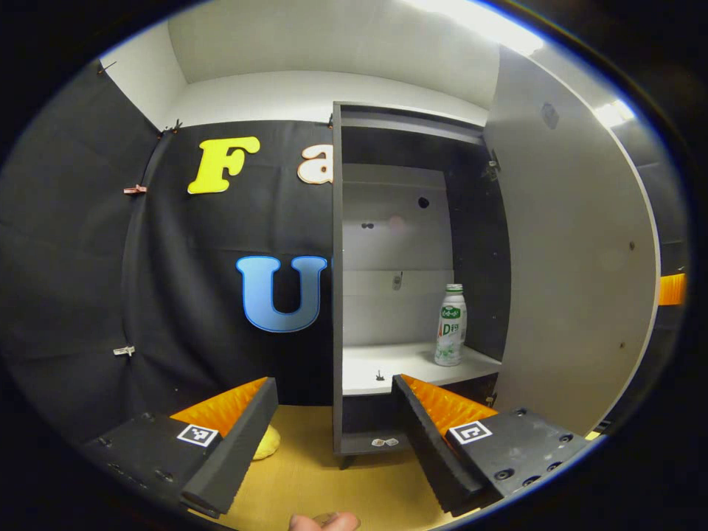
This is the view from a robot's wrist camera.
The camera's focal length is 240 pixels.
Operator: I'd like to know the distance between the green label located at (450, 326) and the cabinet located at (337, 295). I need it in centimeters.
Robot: 27.2
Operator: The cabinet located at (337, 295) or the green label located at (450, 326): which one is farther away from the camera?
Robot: green label
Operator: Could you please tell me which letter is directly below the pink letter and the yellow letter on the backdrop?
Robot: The blue letter U
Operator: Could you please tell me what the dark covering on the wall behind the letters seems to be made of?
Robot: It seems to be made of black fabric.
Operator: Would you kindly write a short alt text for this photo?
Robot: A two-jawed gripper faces an open cabinet with a bottle inside, beside a black backdrop decorated with colourful letters.
